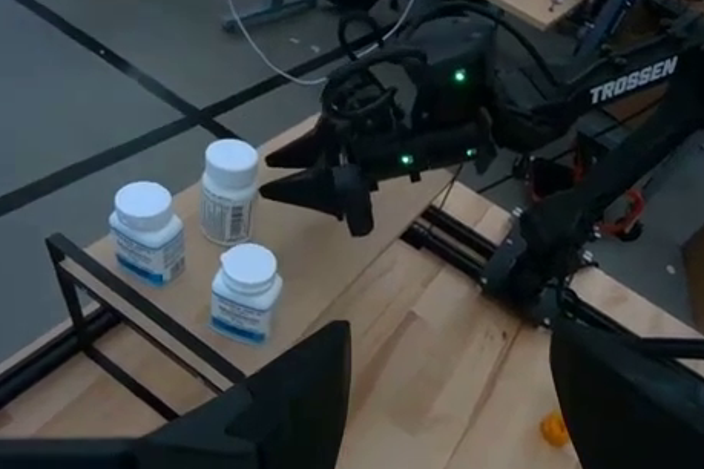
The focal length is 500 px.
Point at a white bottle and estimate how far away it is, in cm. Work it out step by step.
Location: (229, 187)
Edges: (201, 192), (255, 192)
Span in pixels = 255 - 201 = 54 px
Physical span ~ 4.7 cm
Distance from the camera = focal length * physical span / span in pixels = 500 * 4.7 / 54 = 43.5 cm
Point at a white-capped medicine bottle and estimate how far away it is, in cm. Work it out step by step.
Location: (143, 223)
Edges: (114, 241), (182, 226)
Span in pixels = sqrt((182 - 114)**2 + (241 - 226)**2) = 70 px
Physical span ~ 5.5 cm
Distance from the camera = focal length * physical span / span in pixels = 500 * 5.5 / 70 = 39.3 cm
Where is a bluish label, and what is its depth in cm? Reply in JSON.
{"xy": [232, 331], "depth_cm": 40.7}
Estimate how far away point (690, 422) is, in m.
0.06
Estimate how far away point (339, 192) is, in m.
0.40
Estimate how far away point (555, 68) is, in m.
0.46
